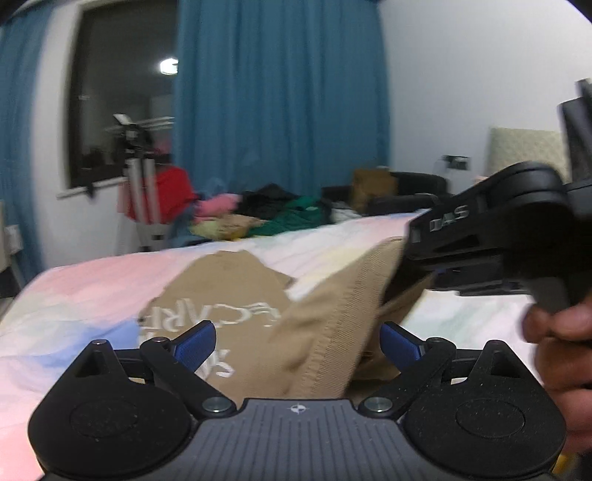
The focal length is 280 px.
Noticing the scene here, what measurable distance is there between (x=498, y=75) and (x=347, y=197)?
1.39 m

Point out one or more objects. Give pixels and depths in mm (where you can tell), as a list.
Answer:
- pastel bedsheet [93, 289]: 419 mm
- dark window [122, 93]
- tan sweatshirt [229, 292]: 399 mm

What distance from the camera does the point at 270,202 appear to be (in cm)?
147.9

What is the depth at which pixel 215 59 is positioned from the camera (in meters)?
1.37

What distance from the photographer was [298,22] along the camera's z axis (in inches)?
57.33

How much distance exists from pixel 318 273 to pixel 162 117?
1.68m

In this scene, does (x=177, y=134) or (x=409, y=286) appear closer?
(x=409, y=286)

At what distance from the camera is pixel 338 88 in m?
1.73

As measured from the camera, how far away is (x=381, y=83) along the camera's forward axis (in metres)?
1.84

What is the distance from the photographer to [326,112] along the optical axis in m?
1.76

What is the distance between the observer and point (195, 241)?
1356mm

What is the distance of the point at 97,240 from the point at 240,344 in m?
1.68

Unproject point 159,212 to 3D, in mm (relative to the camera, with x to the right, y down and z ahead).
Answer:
(-715, -218, 1261)

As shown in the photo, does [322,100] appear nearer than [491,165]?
No

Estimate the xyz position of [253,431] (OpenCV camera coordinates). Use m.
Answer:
(-0.010, 0.039, 0.052)

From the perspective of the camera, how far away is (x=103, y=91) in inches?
50.37

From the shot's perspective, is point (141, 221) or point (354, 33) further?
point (354, 33)

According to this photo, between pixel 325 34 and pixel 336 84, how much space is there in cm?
43.7
